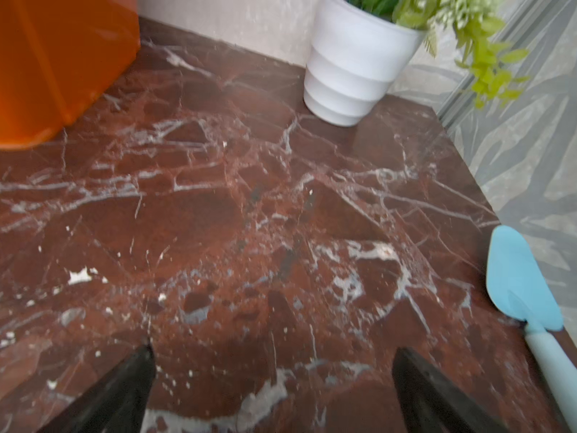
<question>Determine whether the spot at pixel (277, 83) is positioned farther from the camera than the spot at pixel (53, 177). Return JSON.</question>
<answer>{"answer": true}</answer>
<question>What's the straight distance from the spot at pixel (18, 216) over to the spot at pixel (291, 282)? In cm, please. Return JSON.</question>
<answer>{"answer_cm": 19.5}</answer>
<question>Could you work out the distance between the spot at pixel (277, 83) and the spot at pixel (204, 370)? In cm, please. Return JSON.</question>
<answer>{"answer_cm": 35.4}</answer>
<question>Now determine: the spot at pixel (537, 186) or the spot at pixel (204, 370), which is farther from the camera? Return JSON.</question>
<answer>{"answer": "spot at pixel (537, 186)"}</answer>
